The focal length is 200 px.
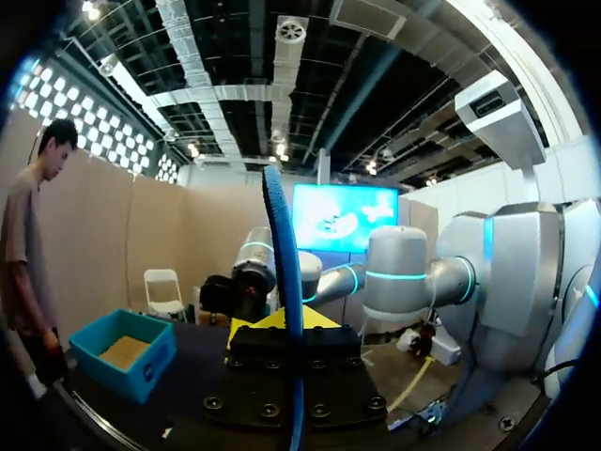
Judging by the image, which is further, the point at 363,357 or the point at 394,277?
the point at 363,357

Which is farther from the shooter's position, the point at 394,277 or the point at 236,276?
the point at 236,276

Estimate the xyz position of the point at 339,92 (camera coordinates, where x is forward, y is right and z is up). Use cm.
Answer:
(390.2, 98.5, 333.3)

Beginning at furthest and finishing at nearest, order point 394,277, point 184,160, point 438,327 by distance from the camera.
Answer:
point 184,160 → point 438,327 → point 394,277

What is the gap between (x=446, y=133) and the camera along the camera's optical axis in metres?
3.872

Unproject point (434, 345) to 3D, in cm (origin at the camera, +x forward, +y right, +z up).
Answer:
(157.9, 153.8, -130.5)

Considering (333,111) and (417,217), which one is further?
(333,111)

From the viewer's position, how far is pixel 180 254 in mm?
2291

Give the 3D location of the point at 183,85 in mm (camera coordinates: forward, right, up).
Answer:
(2994, -2587, 3262)

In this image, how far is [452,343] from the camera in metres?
1.345

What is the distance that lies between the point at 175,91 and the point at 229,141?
8.904 ft

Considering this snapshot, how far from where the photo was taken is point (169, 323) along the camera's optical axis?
607 mm

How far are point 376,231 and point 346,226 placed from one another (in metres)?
1.537

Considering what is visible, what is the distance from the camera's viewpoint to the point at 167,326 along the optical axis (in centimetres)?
59.5

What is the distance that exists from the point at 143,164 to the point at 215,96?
11.772 ft

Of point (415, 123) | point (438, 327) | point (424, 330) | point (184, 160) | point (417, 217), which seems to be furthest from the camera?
point (184, 160)

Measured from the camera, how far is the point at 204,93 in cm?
327.1

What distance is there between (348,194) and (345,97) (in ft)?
11.860

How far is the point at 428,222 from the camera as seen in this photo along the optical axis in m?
2.379

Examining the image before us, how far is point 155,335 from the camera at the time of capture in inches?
22.96

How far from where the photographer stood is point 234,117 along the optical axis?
199.00 inches

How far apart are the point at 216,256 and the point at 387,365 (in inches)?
92.10

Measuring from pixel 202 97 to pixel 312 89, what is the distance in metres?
2.613
